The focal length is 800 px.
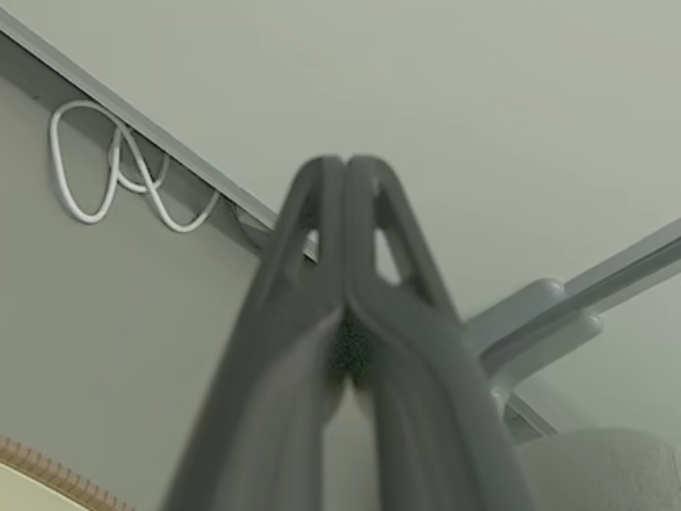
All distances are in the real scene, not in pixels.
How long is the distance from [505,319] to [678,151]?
0.295 m

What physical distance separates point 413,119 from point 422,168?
0.201 ft

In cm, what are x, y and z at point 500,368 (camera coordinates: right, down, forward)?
(20.3, 13.7, 102.4)

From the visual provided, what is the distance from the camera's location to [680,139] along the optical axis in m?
0.779

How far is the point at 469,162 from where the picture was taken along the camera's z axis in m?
0.813

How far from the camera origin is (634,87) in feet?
2.422

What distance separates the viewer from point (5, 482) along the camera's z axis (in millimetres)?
464

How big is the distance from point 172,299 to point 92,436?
173 millimetres

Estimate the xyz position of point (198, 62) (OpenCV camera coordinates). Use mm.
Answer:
(-134, -185, 749)

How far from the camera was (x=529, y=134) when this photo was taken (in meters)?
0.784

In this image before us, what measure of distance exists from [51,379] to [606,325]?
0.633 metres

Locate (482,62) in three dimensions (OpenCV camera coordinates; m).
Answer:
(0.136, -0.182, 0.730)

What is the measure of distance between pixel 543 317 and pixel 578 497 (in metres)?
0.338

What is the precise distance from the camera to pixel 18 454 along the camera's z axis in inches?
17.95

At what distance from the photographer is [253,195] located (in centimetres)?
86.1

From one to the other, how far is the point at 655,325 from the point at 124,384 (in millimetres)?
619

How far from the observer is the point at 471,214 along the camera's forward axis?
0.864m

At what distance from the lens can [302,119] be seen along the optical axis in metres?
0.789
